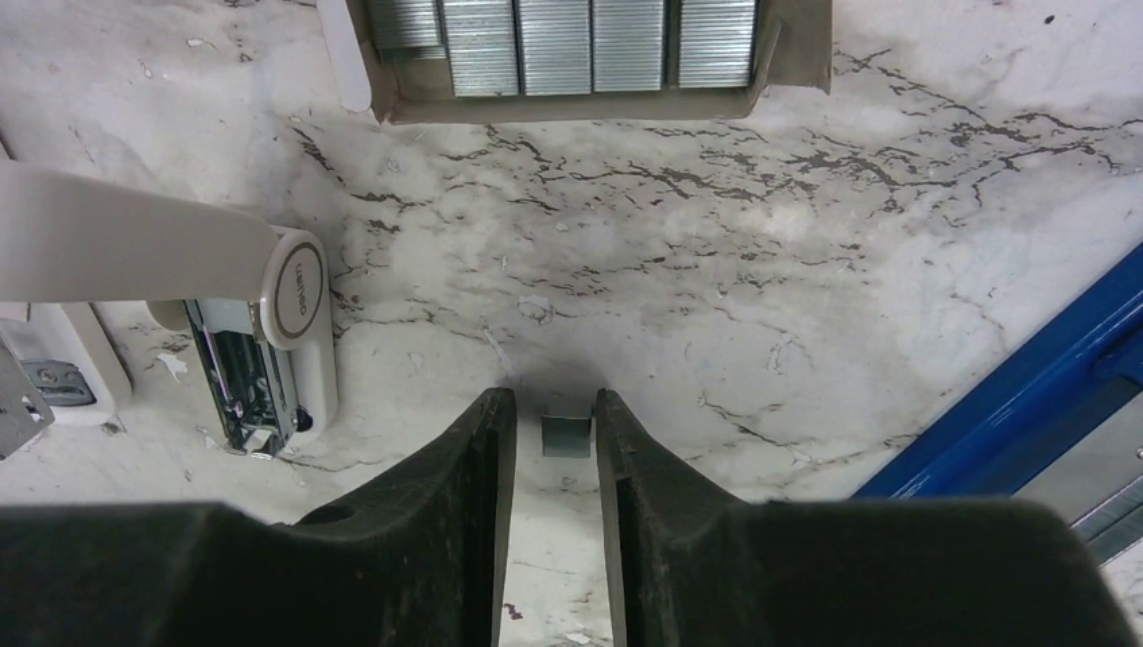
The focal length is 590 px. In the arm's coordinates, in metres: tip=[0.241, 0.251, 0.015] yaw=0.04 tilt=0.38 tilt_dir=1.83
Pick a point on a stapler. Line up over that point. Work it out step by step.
Stapler: at (105, 241)
Going straight down, the gripper lands at: (555, 398)
Gap right in the picture: about -0.050 m
Gap up in the picture: about 0.063 m
Picture right, in the arm's axes = (cos(yaw), sin(yaw)) = (cos(0.04), sin(0.04)) = (0.999, 0.040)
Picture up, in the arm's axes = (-sin(yaw), cos(yaw)) = (-0.040, 0.999)
Move = gap right * picture right + gap up * picture up = -0.050 * (0.999, 0.040) + 0.063 * (-0.040, 0.999) = (-0.052, 0.061) m
New position = tip + move = (0.241, 0.251) + (-0.052, 0.061) = (0.189, 0.312) m
Distance to move = sqrt((-0.052)^2 + 0.061^2) = 0.080 m
Lined up already (within 0.02 m)? 0.080 >= 0.02, so no
